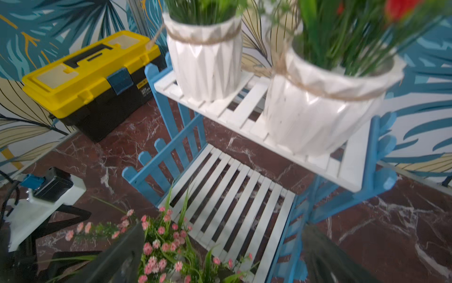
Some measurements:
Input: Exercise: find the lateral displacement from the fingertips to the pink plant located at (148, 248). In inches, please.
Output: Roughly 4.1 inches left for the pink plant located at (148, 248).
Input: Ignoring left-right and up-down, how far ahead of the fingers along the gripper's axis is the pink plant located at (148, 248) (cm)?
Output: 7.2 centimetres from the fingertips.
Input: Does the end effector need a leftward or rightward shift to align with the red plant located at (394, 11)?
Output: Hmm, right.
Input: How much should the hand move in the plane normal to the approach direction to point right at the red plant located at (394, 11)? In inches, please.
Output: To center the red plant located at (394, 11) on the tool axis, the gripper moves 3.6 inches right and 4.2 inches up.
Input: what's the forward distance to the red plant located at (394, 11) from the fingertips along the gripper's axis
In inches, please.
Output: Around 1.7 inches to go.
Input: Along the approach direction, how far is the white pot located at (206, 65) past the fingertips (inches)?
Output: 4.9 inches forward.
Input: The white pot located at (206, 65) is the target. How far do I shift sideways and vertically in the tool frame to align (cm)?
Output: The sideways and vertical offset from the gripper's axis to the white pot located at (206, 65) is 1.9 centimetres left and 7.9 centimetres up.
